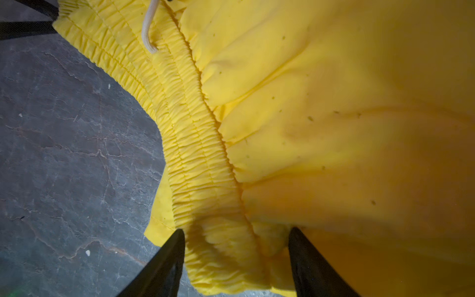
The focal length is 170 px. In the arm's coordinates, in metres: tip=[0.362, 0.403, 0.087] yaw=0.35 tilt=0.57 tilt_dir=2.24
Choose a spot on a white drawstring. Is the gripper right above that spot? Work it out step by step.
White drawstring: at (147, 27)
Where the gripper would land: (234, 237)
Offset right in the picture ~ -0.065 m
Offset up in the picture ~ 0.132 m
Picture right, in the arm's axes = (cos(yaw), sin(yaw)) = (cos(0.35), sin(0.35)) = (0.939, 0.343)
Picture up, in the arm's axes = (-sin(yaw), cos(yaw)) = (-0.343, 0.939)
Move = offset right * picture right + offset up * picture up = -0.065 * (0.939, 0.343) + 0.132 * (-0.343, 0.939) = (-0.106, 0.102) m
Goal = tip + move = (0.362, 0.403) + (-0.106, 0.102) = (0.256, 0.505) m
Length of the move = sqrt((-0.106)**2 + 0.102**2) = 0.147 m
Lined up (within 0.02 m)? 0.147 >= 0.02, so no
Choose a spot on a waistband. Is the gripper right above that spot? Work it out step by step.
Waistband: at (196, 144)
Where the gripper would land: (234, 237)
Offset right in the picture ~ -0.027 m
Offset up in the picture ~ 0.052 m
Picture right, in the arm's axes = (cos(yaw), sin(yaw)) = (cos(0.35), sin(0.35)) = (0.939, 0.343)
Picture up, in the arm's axes = (-sin(yaw), cos(yaw)) = (-0.343, 0.939)
Move = offset right * picture right + offset up * picture up = -0.027 * (0.939, 0.343) + 0.052 * (-0.343, 0.939) = (-0.043, 0.040) m
Goal = tip + move = (0.362, 0.403) + (-0.043, 0.040) = (0.319, 0.443) m
Length of the move = sqrt((-0.043)**2 + 0.040**2) = 0.059 m
Lined up (within 0.02 m)? 0.059 >= 0.02, so no
